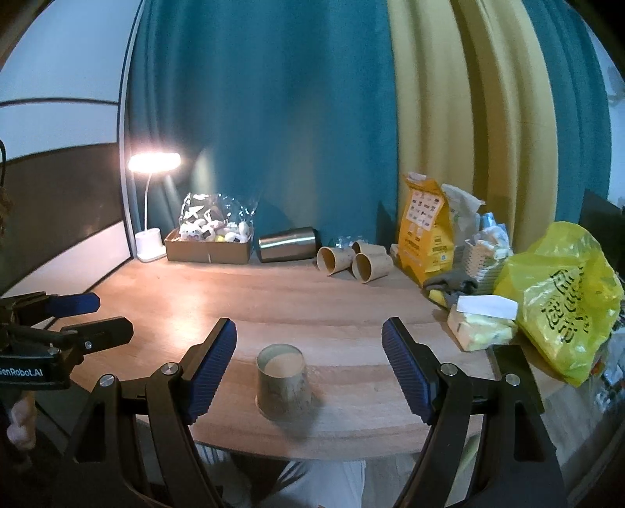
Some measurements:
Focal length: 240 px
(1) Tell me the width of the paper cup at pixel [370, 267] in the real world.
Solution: Approximately 6.0 cm
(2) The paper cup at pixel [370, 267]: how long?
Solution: Approximately 10.0 cm
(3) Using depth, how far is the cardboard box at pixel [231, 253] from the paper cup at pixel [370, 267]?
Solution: Approximately 36.6 cm
